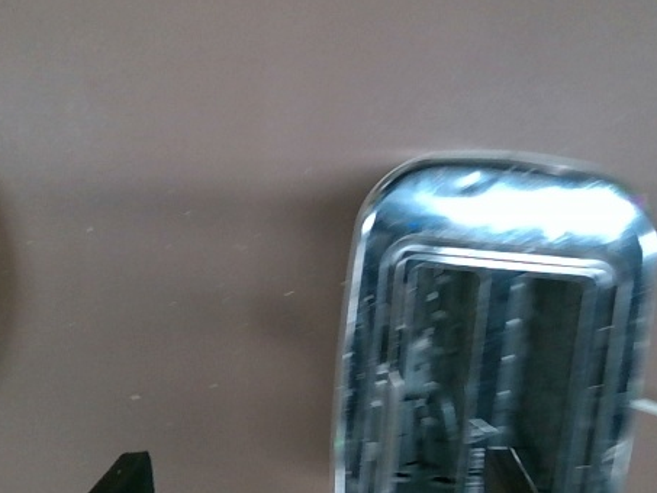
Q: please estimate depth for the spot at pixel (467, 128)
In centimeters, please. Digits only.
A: 43.9
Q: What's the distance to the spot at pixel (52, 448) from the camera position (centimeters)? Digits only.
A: 52.8
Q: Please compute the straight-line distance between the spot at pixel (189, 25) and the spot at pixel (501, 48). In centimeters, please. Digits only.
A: 24.8
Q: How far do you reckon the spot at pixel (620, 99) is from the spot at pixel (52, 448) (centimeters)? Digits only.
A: 57.7
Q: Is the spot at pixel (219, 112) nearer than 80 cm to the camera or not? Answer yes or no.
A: yes
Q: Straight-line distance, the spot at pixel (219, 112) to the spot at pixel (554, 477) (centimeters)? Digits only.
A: 35.9
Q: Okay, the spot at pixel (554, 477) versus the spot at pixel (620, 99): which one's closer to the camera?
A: spot at pixel (554, 477)
